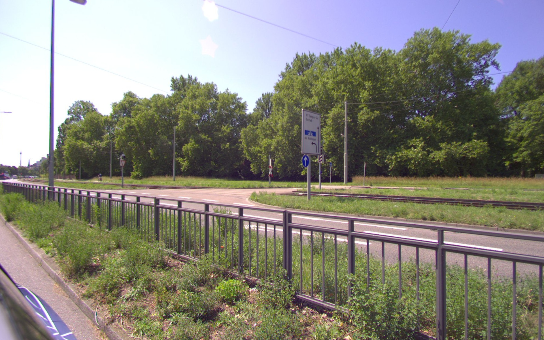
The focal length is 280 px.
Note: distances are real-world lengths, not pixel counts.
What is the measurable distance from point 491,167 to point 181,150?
2174 inches

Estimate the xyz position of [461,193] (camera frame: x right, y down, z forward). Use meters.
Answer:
(12.24, 1.51, 17.89)

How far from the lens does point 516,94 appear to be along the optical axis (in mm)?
61777

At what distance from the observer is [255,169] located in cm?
5701

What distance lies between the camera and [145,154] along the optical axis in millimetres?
67974

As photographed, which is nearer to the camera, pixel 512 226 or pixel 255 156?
pixel 512 226

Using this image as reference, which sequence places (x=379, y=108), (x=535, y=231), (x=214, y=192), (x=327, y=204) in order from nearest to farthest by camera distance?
(x=535, y=231), (x=327, y=204), (x=214, y=192), (x=379, y=108)

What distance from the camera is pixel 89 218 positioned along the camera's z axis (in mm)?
7299

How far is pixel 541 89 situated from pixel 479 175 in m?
30.7

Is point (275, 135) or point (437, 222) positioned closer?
point (437, 222)

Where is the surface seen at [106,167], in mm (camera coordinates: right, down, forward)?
(-45383, -567, 79476)

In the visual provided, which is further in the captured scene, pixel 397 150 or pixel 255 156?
pixel 255 156

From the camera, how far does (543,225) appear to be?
773 cm

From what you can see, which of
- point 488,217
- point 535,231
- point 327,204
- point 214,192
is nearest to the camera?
point 535,231

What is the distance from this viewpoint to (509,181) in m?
30.7

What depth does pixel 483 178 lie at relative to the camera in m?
30.4

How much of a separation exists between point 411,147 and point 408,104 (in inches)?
338

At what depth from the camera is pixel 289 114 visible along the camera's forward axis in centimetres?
4808

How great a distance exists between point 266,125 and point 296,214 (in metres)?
43.3

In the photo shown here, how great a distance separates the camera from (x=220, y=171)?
203 feet

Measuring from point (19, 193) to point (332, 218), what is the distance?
15.0 m

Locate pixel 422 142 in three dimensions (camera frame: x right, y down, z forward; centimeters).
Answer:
(2068, -342, 3788)

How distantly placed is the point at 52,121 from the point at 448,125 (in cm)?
4581
